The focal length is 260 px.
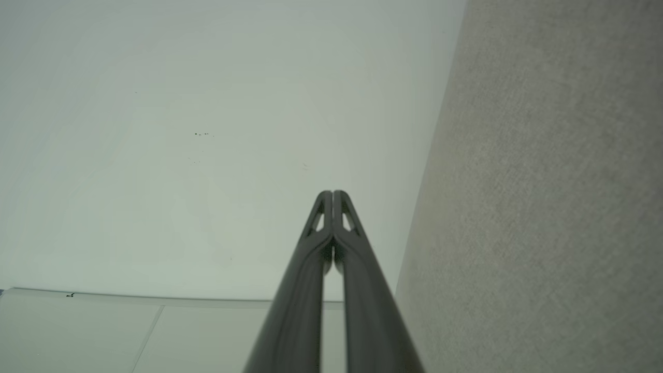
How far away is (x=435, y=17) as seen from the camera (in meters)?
0.47

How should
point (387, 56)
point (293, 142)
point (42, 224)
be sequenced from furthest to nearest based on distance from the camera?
point (42, 224) → point (293, 142) → point (387, 56)

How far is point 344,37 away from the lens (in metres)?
0.50

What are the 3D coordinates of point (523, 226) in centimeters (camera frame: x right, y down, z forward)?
(14.9, 3.4, 19.0)

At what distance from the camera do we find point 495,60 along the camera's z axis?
0.23 m

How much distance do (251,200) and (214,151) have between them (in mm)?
175

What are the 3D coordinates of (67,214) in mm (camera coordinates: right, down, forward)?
(-830, 101, 776)

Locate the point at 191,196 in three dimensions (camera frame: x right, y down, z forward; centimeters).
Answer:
(-39.9, 3.8, 73.8)

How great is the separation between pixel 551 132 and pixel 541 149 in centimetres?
1.4

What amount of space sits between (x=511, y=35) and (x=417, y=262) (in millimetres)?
365

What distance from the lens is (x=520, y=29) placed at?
0.649ft

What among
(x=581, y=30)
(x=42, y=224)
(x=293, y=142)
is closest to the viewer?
(x=581, y=30)

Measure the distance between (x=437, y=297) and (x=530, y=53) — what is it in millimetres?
303

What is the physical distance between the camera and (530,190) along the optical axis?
0.18m

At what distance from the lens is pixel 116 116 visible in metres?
0.61

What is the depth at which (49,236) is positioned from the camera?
802 millimetres

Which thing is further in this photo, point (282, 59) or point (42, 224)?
point (42, 224)

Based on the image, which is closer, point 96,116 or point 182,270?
point 96,116

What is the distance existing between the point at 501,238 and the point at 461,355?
0.509 feet

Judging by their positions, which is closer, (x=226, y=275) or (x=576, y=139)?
(x=576, y=139)

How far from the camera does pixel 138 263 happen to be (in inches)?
35.42

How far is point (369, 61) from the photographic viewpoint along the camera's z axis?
525 mm

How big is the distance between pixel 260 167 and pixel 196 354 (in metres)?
0.60
